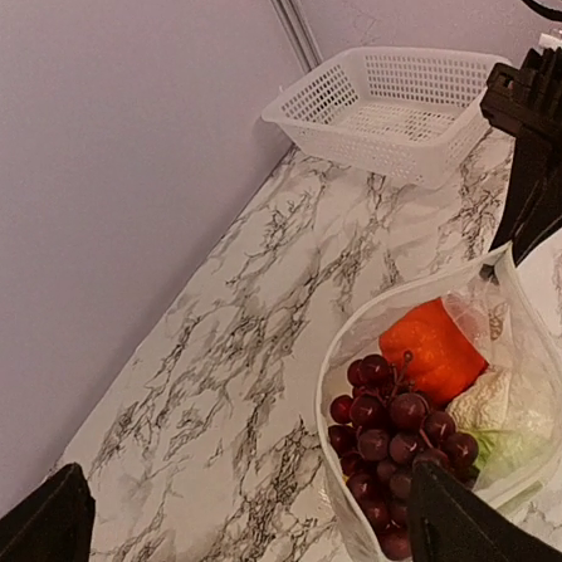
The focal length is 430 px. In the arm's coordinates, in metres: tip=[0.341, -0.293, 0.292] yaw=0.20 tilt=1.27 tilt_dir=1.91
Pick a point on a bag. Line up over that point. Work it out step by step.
Bag: at (522, 326)
Going straight down, the gripper lands: below the image
Gap right in the image ≈ 0.110 m
Gap up in the image ≈ 0.086 m
Image right, in the arm's axes = (cos(yaw), sin(yaw)) = (cos(0.20), sin(0.20)) = (0.980, 0.199)
Image up, in the arm's axes = (-sin(yaw), cos(yaw)) = (-0.199, 0.980)
Move = gap right × image right + gap up × image up = 0.110 × (0.980, 0.199) + 0.086 × (-0.199, 0.980) = (0.091, 0.106) m
Goal = tip + move = (0.341, -0.293) + (0.091, 0.106) = (0.432, -0.187) m
Length of the move = √(0.091² + 0.106²) = 0.140 m
Lined up already (within 0.02 m)? 0.140 ≥ 0.02, so no
